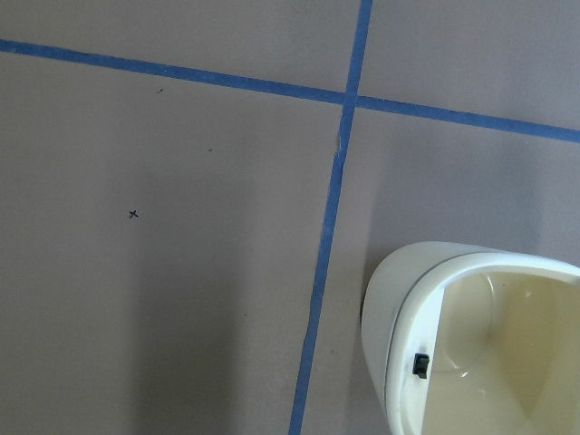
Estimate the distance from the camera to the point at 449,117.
35.6 cm.
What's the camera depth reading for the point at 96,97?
Approximately 35.5 cm.
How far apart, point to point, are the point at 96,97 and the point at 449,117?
Close to 30.0 cm.
